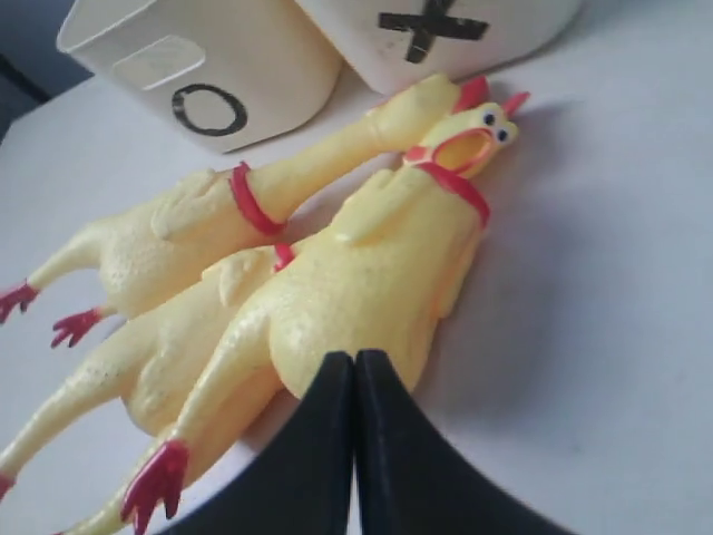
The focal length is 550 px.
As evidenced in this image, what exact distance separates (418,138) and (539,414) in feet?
0.558

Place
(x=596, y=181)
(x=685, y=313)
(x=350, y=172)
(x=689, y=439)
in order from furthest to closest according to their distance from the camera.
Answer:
1. (x=350, y=172)
2. (x=596, y=181)
3. (x=685, y=313)
4. (x=689, y=439)

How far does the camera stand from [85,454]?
0.408m

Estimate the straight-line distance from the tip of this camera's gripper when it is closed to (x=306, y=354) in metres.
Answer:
0.111

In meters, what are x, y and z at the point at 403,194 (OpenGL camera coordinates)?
(0.023, 0.023, -0.251)

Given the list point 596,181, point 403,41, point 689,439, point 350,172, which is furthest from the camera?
point 350,172

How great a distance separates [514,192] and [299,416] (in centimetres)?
24.7

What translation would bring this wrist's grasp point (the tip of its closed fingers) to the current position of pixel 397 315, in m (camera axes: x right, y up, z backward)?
(0.018, 0.002, -0.109)

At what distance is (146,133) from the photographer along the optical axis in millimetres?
604

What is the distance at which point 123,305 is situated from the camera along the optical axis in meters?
0.353

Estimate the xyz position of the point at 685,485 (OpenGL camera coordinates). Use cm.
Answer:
(12.2, -8.9, -20.4)

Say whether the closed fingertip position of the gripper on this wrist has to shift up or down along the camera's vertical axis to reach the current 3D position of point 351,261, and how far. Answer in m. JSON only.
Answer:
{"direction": "up", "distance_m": 0.024}

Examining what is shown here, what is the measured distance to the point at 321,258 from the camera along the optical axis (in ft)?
0.811

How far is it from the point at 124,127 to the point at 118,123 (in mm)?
20

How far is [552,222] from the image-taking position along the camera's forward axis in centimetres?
28.6

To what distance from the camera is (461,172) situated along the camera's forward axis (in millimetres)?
297

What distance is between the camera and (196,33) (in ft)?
1.162

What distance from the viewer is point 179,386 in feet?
0.943

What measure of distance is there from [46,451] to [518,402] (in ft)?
1.244

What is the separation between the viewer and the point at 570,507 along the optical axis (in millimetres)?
221

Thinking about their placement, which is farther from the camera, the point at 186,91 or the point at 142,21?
the point at 186,91

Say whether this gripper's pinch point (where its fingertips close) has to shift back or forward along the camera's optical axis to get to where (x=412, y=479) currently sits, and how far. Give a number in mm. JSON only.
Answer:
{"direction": "back", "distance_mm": 50}

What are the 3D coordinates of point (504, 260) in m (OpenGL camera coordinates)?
(0.079, -0.009, -0.290)

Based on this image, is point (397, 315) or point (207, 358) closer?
point (397, 315)

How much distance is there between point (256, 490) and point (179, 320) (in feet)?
0.800

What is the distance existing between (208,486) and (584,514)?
21.3 centimetres

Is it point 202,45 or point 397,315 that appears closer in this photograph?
point 397,315
